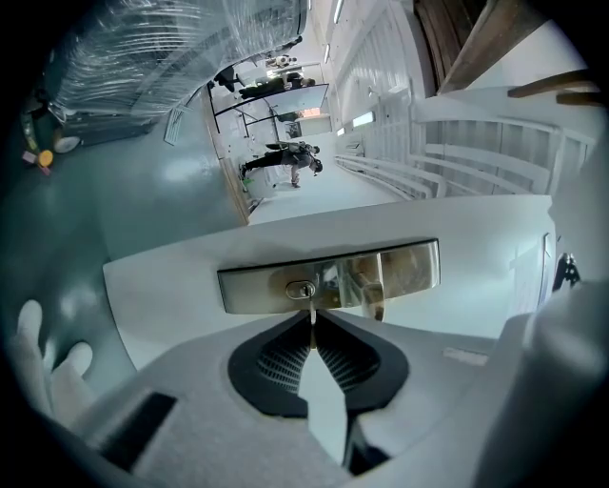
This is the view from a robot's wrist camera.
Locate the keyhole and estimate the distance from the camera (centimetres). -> 302,289, 16.8cm
